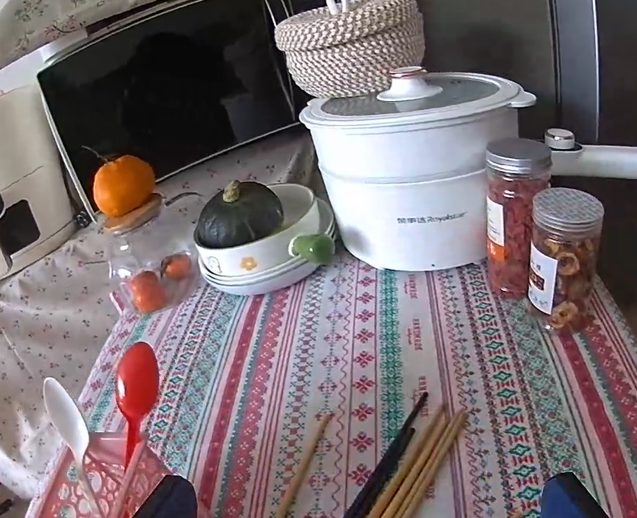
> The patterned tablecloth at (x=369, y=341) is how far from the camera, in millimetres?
about 386 millimetres
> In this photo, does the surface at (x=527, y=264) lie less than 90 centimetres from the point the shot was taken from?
yes
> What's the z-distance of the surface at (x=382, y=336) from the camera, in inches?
about 15.3 inches
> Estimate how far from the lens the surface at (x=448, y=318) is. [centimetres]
about 38.5 centimetres
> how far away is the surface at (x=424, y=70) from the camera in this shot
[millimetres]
about 410 millimetres
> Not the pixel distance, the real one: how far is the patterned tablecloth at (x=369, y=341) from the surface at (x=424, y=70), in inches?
about 11.2 inches
